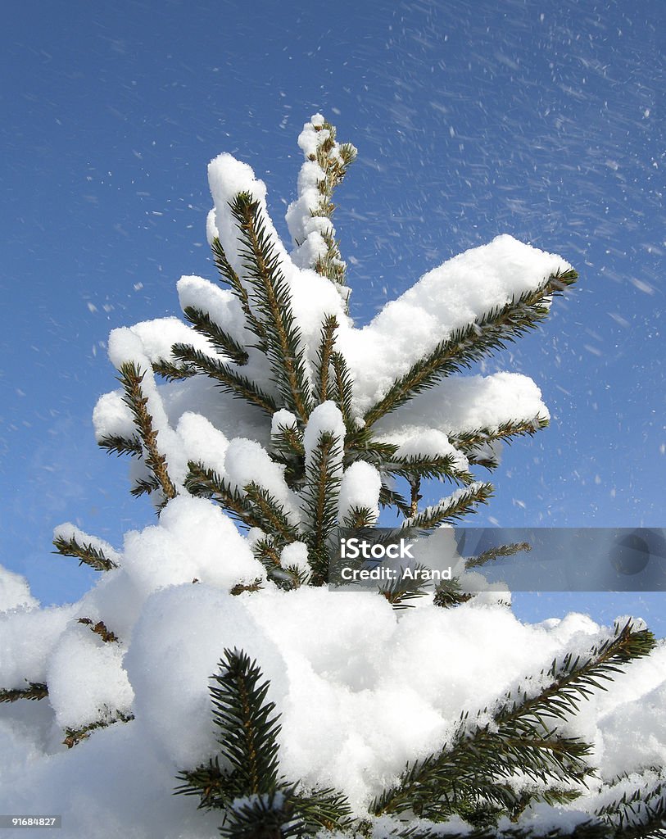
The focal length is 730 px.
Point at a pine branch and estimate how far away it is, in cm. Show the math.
Pixel: (518, 735)
Opposite edges: (374, 813), (654, 641)
Apparent span = sqrt((654 - 374)^2 + (813 - 641)^2) = 329 px
True span: about 22.0 cm
Depth = focal length * true span / apparent span = 730 * 22.0 / 329 = 48.8 cm
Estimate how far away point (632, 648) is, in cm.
46.9
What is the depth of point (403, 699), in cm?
53.0
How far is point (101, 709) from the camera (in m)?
0.572
